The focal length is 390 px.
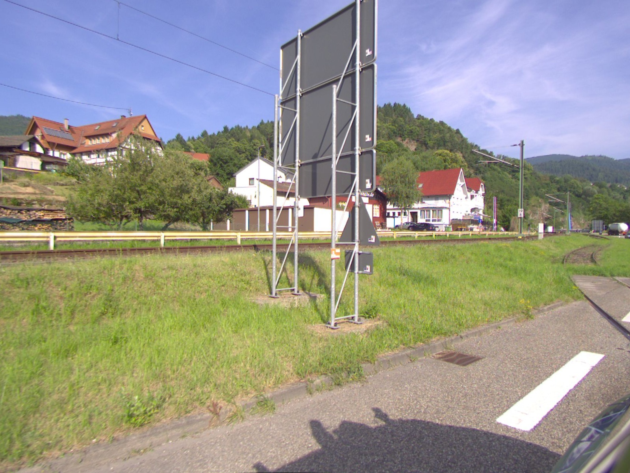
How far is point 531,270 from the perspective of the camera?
48.6 feet

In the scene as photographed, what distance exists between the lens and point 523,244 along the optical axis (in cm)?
2646

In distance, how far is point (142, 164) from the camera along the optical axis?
23.4 m

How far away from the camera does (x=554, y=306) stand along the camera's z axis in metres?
8.69

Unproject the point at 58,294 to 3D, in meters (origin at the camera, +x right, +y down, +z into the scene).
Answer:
(-3.37, 0.73, 4.89)

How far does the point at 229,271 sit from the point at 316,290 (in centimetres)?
163

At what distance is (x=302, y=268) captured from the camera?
8.38 metres

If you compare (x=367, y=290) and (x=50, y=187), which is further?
(x=50, y=187)

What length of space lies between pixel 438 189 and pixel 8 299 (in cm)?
7549

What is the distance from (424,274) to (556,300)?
109 inches

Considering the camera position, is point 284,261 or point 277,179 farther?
point 284,261

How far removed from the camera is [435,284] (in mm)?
8544

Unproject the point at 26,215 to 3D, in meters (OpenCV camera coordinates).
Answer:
(-14.46, -0.99, 18.59)

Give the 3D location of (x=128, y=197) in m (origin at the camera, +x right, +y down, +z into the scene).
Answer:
(-11.11, -2.24, 22.54)

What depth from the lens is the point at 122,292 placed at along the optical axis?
5316 millimetres

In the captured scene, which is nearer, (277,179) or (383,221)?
(277,179)

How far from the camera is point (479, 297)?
799 centimetres

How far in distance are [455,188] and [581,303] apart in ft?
219

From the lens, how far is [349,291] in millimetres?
7553

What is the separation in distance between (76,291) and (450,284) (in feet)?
24.5

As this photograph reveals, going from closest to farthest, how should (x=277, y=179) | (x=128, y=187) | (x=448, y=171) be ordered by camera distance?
(x=277, y=179), (x=128, y=187), (x=448, y=171)

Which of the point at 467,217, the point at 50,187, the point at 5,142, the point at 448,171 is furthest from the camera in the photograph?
the point at 448,171

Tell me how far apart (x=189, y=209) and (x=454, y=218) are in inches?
2188
